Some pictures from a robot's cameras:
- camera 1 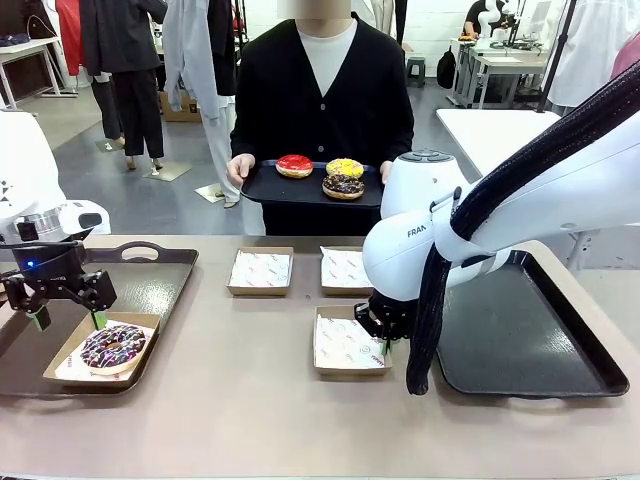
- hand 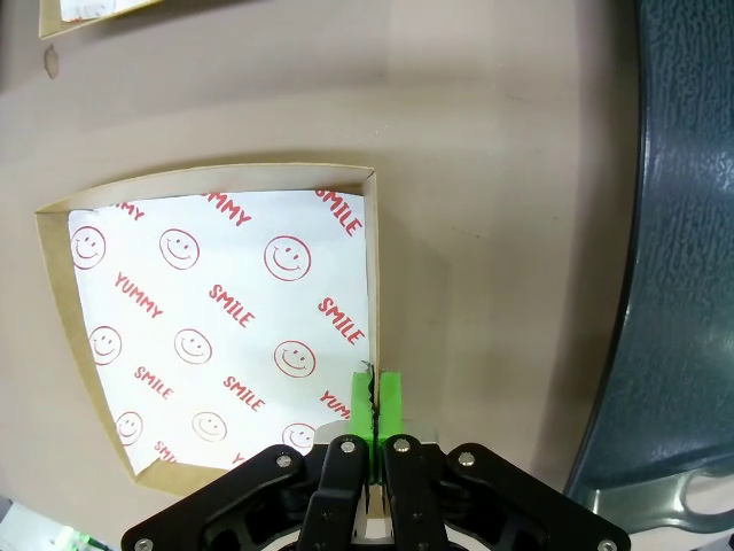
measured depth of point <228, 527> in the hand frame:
7.8 cm.
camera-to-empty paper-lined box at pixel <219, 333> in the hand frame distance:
15.2 cm.
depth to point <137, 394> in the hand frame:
16.3 cm.
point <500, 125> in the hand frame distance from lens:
12.5 cm.
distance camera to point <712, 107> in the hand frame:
10.7 cm.
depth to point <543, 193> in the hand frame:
13.2 cm.
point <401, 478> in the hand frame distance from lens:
8.8 cm.
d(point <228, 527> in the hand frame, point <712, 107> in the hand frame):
20.1 cm.
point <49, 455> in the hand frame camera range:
21.7 cm.
